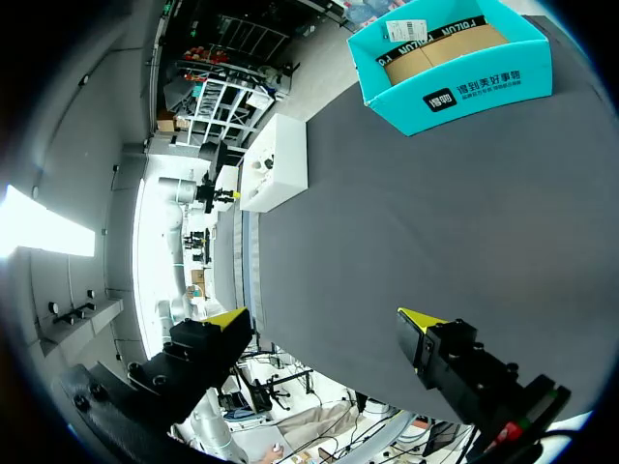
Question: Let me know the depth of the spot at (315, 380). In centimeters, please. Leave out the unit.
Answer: 186.5

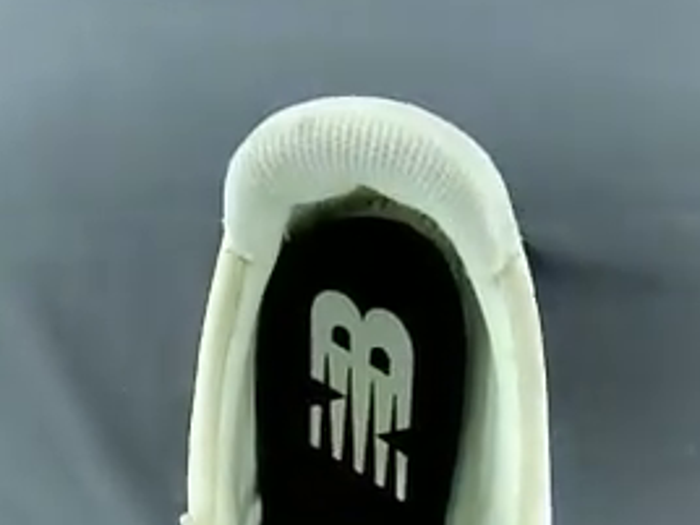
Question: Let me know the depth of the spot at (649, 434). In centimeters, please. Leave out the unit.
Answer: 17.8

